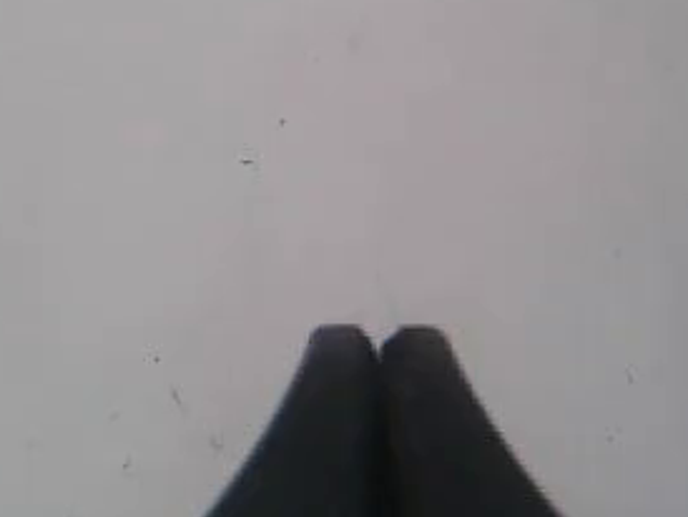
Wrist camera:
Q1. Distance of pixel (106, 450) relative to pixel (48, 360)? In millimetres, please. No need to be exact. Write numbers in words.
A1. Thirty-six millimetres.

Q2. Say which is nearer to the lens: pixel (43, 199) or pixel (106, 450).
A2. Pixel (106, 450).

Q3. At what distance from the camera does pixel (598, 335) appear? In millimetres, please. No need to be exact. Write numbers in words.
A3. Two hundred eighty-four millimetres.

